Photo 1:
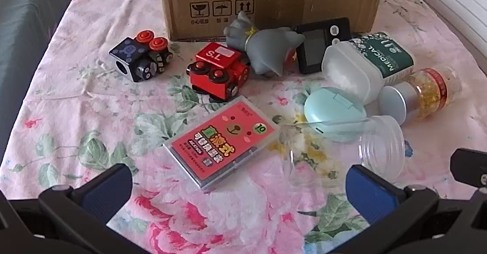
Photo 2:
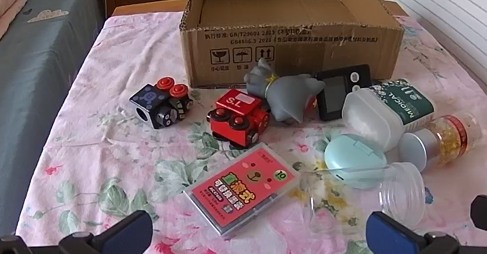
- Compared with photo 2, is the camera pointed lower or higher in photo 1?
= lower
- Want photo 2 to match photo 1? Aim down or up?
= down
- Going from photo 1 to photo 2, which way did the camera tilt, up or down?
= up
